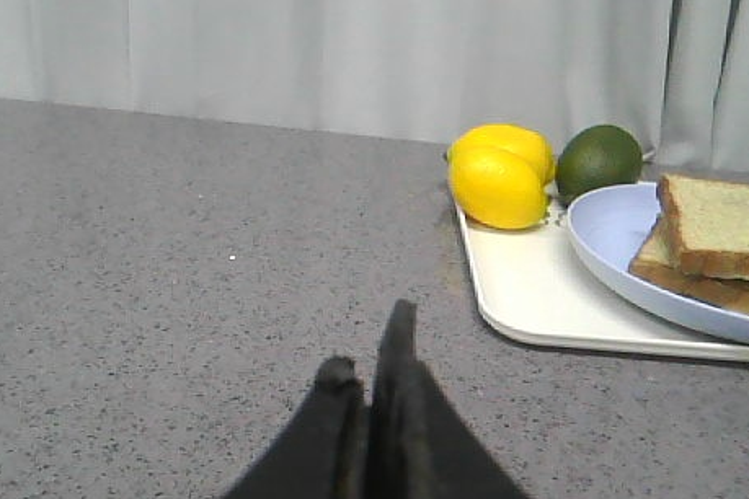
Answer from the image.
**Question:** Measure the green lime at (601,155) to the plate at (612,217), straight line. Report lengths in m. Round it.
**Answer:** Best guess: 0.05 meters.

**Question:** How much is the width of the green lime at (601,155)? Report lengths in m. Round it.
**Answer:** Maybe 0.07 meters.

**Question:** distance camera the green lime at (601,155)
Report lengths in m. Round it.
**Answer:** 0.65 meters.

